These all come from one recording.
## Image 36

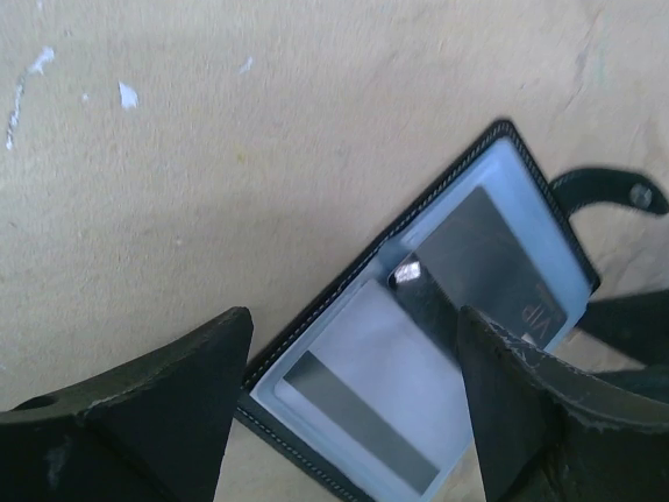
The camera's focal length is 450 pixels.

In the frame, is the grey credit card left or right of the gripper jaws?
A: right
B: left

A: right

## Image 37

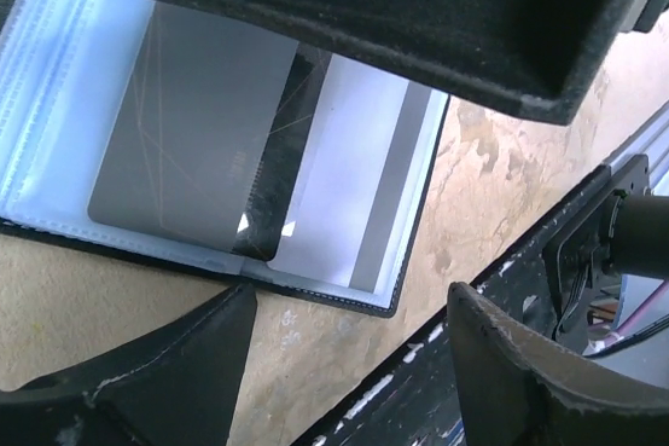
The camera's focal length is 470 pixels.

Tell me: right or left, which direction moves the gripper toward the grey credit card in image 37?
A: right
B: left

B: left

